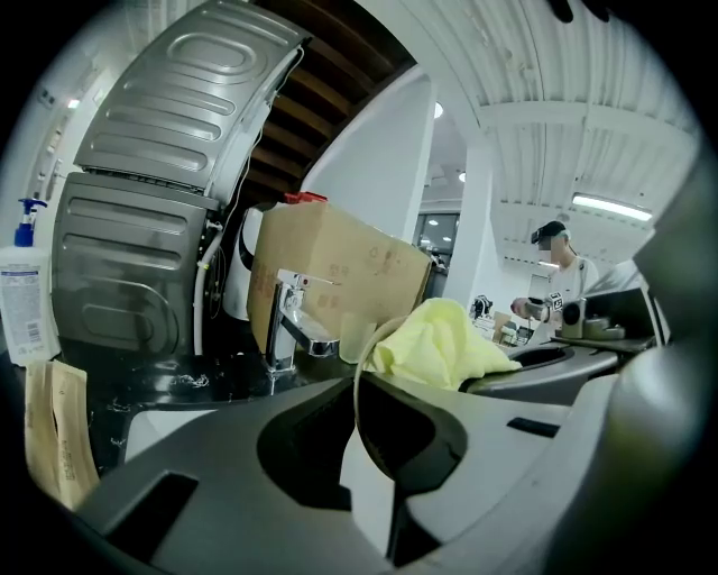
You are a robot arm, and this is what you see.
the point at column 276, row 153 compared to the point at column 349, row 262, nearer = the point at column 349, row 262
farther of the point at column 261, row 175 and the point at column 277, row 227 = the point at column 261, row 175
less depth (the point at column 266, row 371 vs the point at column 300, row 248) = the point at column 266, row 371
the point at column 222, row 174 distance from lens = 14.2 inches
